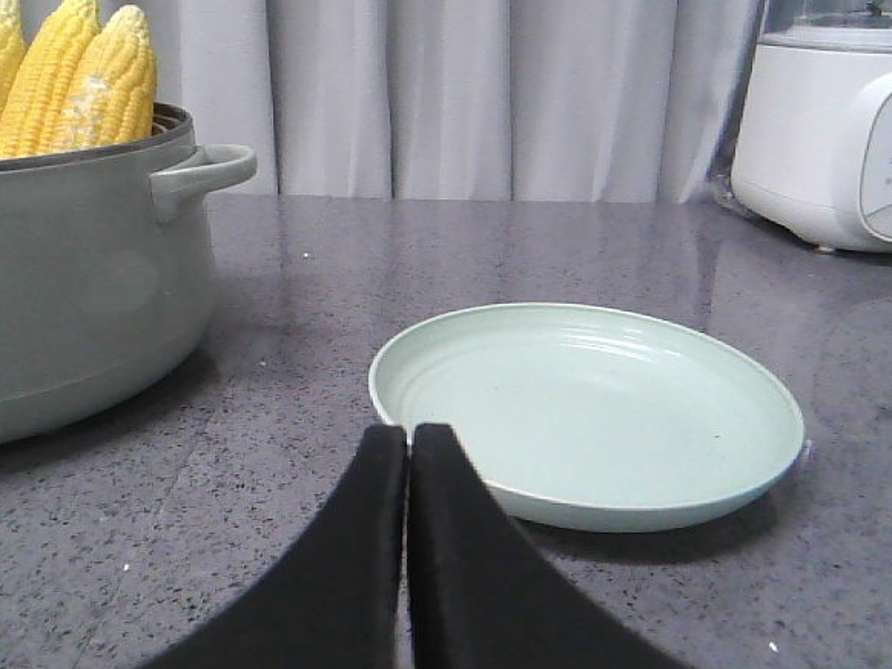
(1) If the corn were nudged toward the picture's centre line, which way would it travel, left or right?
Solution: Right
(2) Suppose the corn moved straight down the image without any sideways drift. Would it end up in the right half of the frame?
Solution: No
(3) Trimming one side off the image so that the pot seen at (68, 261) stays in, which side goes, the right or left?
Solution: Right
